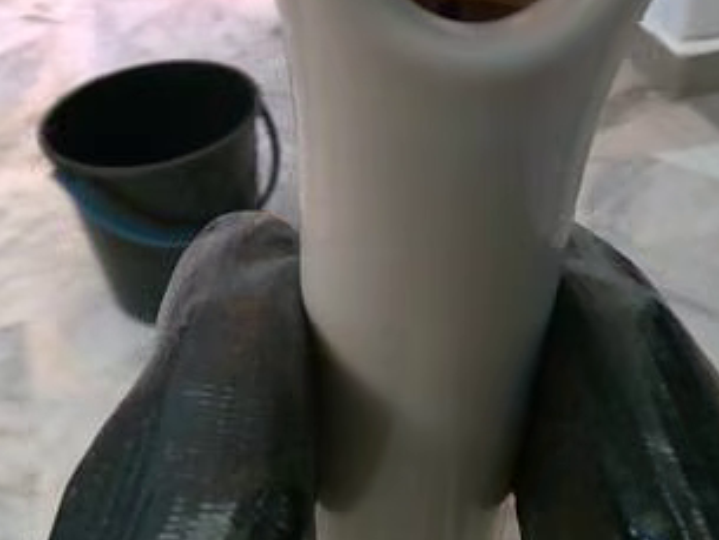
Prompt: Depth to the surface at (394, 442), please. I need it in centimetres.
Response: Approximately 8.1 cm

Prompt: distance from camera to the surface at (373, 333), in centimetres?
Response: Approximately 7.3 cm

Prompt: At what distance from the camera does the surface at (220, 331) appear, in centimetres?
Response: Approximately 7.3 cm

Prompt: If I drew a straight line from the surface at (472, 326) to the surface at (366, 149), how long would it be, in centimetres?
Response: Approximately 1.7 cm

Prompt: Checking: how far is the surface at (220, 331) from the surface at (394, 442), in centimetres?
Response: Approximately 1.8 cm

